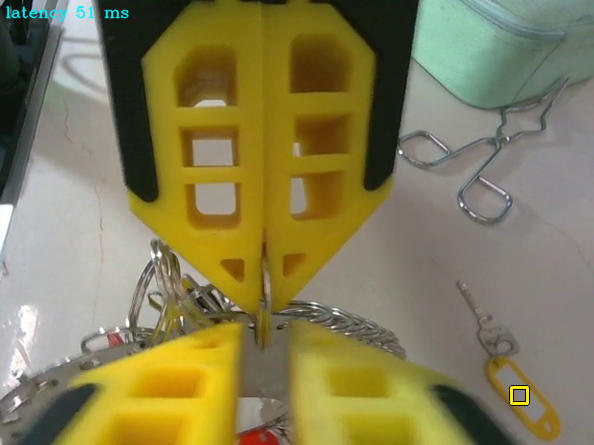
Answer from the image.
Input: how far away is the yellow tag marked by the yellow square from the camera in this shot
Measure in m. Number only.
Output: 0.238
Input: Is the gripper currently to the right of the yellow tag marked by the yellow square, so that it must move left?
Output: no
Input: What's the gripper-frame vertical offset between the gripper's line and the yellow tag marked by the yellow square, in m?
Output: down by 0.140
